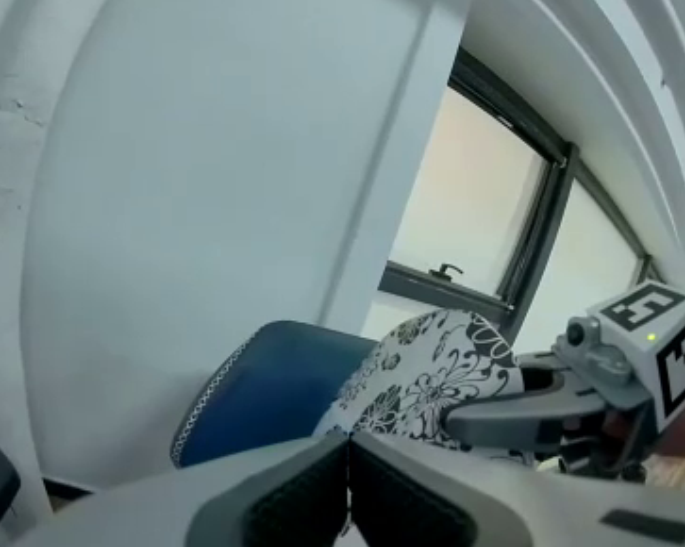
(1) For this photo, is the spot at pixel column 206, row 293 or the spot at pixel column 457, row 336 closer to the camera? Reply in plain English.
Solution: the spot at pixel column 457, row 336
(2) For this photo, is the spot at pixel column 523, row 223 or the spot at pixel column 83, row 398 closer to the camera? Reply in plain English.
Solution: the spot at pixel column 83, row 398
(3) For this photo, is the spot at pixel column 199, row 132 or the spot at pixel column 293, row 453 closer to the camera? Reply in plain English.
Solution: the spot at pixel column 293, row 453
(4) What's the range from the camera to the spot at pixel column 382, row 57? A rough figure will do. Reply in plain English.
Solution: Roughly 53 cm from the viewpoint.
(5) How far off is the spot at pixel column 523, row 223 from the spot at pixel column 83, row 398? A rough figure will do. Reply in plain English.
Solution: Roughly 169 cm in a straight line.
